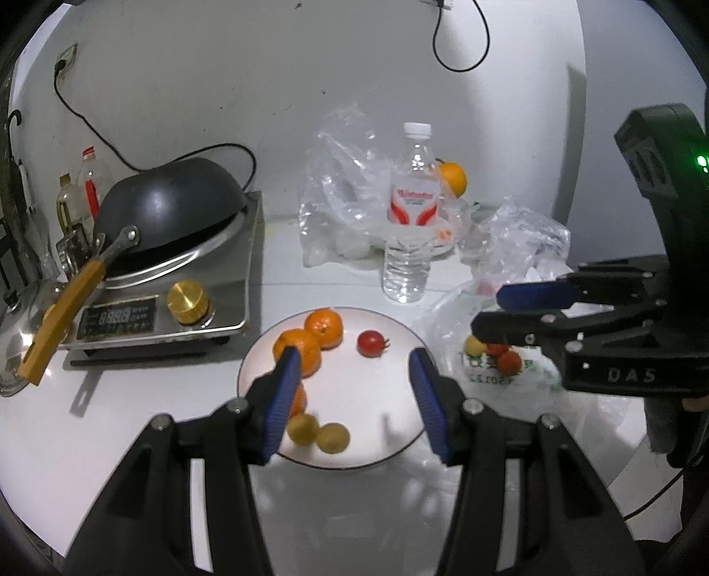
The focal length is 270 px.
Operator: I need the 3D location of the brass knob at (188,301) in the camera's coordinate frame (x forward, y left, z up). What is it in centimeters?
Robot: 20.9, 14.5, -1.3
